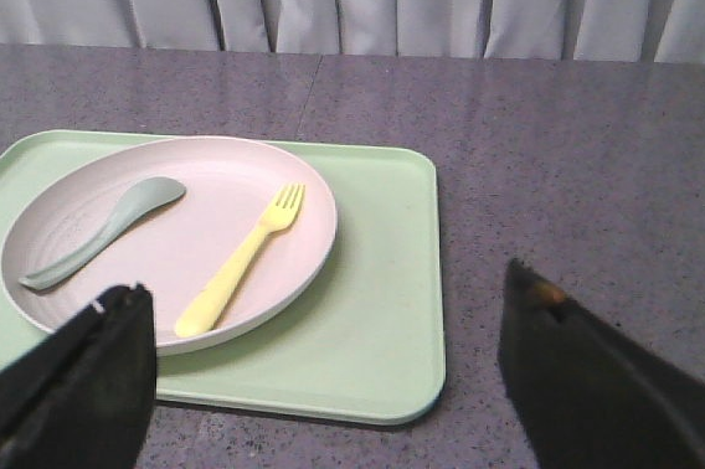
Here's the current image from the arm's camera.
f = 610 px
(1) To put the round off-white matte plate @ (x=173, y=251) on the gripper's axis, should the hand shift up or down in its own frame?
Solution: In the gripper frame, the vertical direction toward the round off-white matte plate @ (x=173, y=251) is down.
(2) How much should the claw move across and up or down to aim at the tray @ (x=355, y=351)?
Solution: Depth aside, aligning with the tray needs a move of 2.2 centimeters right and 16.3 centimeters down.
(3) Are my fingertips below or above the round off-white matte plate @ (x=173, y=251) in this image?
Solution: In the image, the fingertips are below the round off-white matte plate @ (x=173, y=251).
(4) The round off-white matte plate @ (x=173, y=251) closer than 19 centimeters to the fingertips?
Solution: No.
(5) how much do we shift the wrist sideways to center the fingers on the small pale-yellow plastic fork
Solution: I need to move sideways to line up with the small pale-yellow plastic fork, and the move is 6.9 centimeters left.
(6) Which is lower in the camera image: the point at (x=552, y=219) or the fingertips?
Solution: The fingertips are lower in the camera image.
